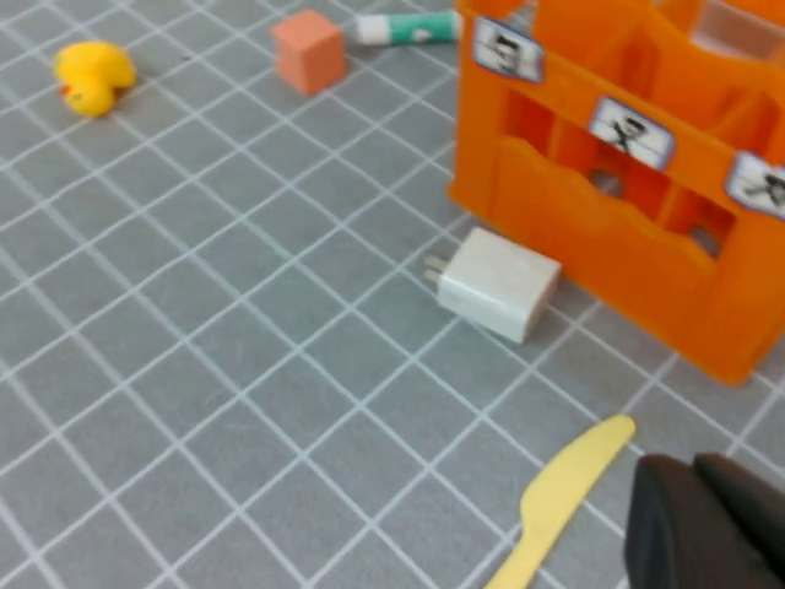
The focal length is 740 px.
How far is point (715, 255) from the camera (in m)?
0.361
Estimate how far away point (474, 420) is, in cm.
37.2
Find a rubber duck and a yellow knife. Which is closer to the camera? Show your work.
Rubber duck: pixel (91, 68), depth ≈ 50.1 cm
Yellow knife: pixel (557, 491), depth ≈ 34.9 cm
Compare the depths: 34.9 < 50.1
Answer: yellow knife
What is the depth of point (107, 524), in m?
0.344
